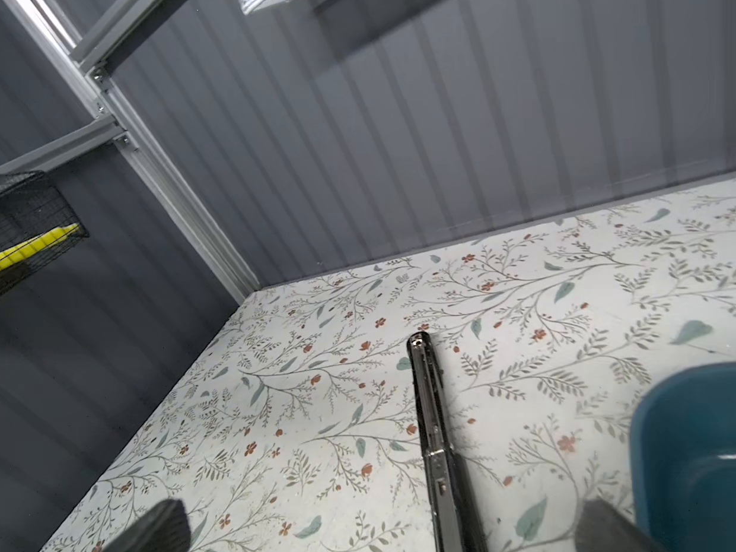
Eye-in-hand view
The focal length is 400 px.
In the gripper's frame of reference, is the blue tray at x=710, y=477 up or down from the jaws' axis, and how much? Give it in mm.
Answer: down: 110 millimeters
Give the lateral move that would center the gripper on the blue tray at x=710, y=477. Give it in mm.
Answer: right: 196 millimeters
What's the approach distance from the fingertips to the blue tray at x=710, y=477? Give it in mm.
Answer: 101 millimeters
